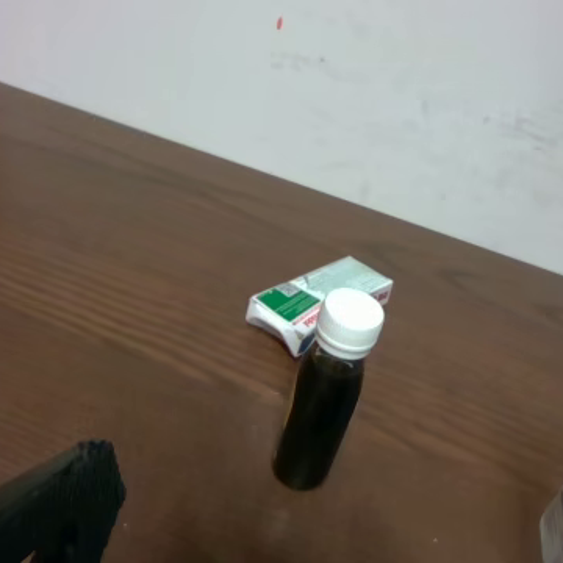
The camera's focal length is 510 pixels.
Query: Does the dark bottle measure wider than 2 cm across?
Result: yes
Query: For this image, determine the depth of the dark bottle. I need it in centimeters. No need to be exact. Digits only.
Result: 23
